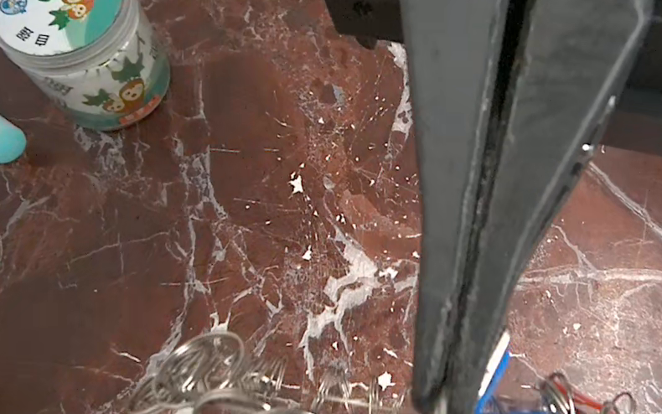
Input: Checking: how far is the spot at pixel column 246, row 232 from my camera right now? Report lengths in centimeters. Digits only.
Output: 41.5
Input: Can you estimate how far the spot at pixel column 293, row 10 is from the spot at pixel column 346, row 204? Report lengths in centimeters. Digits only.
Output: 16.7
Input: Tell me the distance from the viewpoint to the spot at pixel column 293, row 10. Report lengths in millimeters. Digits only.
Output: 472
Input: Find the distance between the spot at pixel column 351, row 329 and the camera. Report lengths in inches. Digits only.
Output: 15.3
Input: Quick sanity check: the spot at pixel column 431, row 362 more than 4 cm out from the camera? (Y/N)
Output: Y.
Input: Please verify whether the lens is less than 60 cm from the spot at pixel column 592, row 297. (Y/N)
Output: Y.
